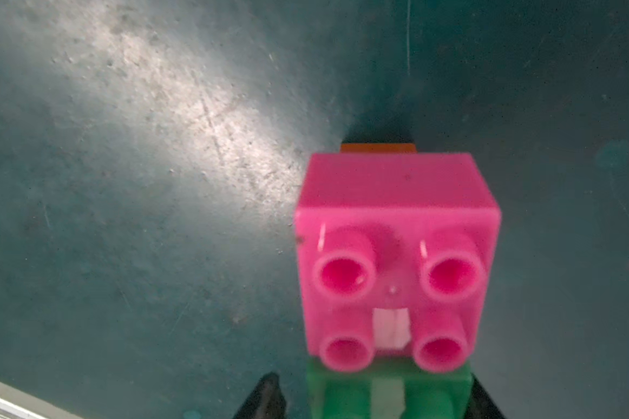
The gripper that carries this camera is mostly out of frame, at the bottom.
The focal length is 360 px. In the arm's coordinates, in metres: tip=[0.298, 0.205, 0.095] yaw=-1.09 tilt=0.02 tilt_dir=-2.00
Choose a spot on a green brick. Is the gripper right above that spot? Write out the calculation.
Green brick: at (387, 412)
Going straight down, the gripper lands at: (355, 398)
Gap right in the picture ~ 0.007 m
Gap up in the picture ~ 0.015 m (measured in the arm's xy plane; from this camera angle, the point appears below the landing spot)
Picture right, in the arm's axes = (cos(yaw), sin(yaw)) = (cos(-1.09), sin(-1.09)) = (0.462, -0.887)
Picture up, in the arm's axes = (-sin(yaw), cos(yaw)) = (0.887, 0.462)
Move = gap right * picture right + gap up * picture up = 0.007 * (0.462, -0.887) + 0.015 * (0.887, 0.462) = (0.017, 0.001) m
Goal = tip + move = (0.298, 0.205) + (0.017, 0.001) = (0.315, 0.206) m
Distance to move = sqrt(0.017**2 + 0.001**2) = 0.017 m
Lined up (within 0.02 m)? 0.017 < 0.02, so yes
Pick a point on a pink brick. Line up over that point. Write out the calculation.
Pink brick: at (398, 217)
Going straight down, the gripper lands at: (355, 398)
Gap right in the picture ~ 0.007 m
Gap up in the picture ~ 0.057 m
Picture right, in the arm's axes = (cos(yaw), sin(yaw)) = (cos(-1.09), sin(-1.09)) = (0.462, -0.887)
Picture up, in the arm's axes = (-sin(yaw), cos(yaw)) = (0.887, 0.462)
Move = gap right * picture right + gap up * picture up = 0.007 * (0.462, -0.887) + 0.057 * (0.887, 0.462) = (0.054, 0.020) m
Goal = tip + move = (0.298, 0.205) + (0.054, 0.020) = (0.352, 0.225) m
Distance to move = sqrt(0.054**2 + 0.020**2) = 0.058 m
Lined up already (within 0.02 m)? 0.058 >= 0.02, so no
